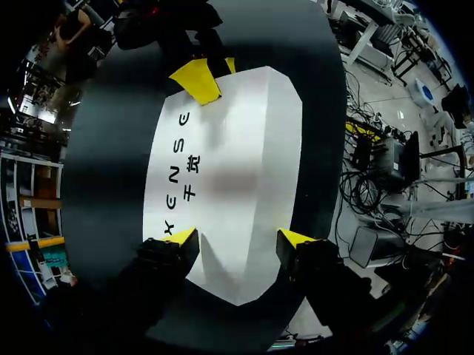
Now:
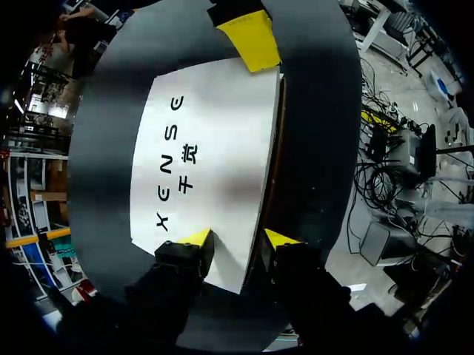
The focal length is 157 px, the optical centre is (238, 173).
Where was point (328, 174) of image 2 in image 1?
[318, 183]
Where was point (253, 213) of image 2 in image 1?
moved
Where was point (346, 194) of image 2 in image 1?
[333, 201]
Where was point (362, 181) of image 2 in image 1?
[348, 189]
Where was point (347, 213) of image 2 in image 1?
[334, 219]
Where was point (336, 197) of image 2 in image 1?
[325, 202]
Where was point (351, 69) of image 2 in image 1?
[338, 92]
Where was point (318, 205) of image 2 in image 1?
[311, 209]
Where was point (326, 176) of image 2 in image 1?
[317, 185]
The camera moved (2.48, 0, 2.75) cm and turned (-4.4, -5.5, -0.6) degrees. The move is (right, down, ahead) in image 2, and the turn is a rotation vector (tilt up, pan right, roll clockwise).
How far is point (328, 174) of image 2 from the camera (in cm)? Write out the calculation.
Same point in image 1: (318, 183)
Lens distortion: too large to triangulate
Estimated depth ≈ 13.9 cm
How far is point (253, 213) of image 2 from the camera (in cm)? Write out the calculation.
Same point in image 1: it moved, so can't triangulate
Estimated depth ≈ 9.4 cm
